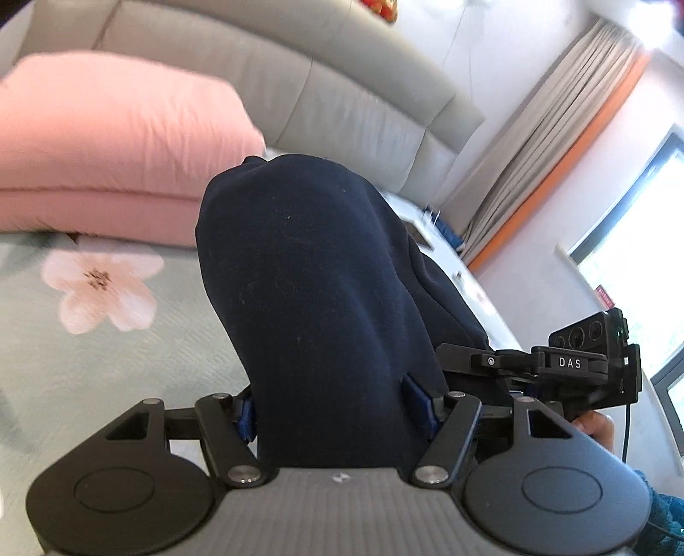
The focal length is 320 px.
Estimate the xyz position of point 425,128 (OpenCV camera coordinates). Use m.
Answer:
(0.379, -0.768, 1.194)

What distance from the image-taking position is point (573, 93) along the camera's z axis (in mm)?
1169

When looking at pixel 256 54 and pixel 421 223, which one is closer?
pixel 256 54

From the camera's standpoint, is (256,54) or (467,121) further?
(467,121)

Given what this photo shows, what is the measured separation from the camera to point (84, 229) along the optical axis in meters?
0.312

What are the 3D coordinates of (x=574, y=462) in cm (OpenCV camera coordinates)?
(5.6, 3.6, 5.4)

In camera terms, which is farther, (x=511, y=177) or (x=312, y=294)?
(x=511, y=177)

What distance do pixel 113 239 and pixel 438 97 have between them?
4.166 ft

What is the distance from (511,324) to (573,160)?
1.058 meters

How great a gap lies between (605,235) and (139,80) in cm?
204.6

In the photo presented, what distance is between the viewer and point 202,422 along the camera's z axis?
3.15 inches

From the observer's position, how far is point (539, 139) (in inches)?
54.30

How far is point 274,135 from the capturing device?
35.17 inches

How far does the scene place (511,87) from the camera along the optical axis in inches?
51.03

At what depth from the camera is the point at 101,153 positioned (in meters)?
0.266

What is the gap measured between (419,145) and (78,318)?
1.362m

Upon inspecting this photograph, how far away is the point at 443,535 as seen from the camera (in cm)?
4.3
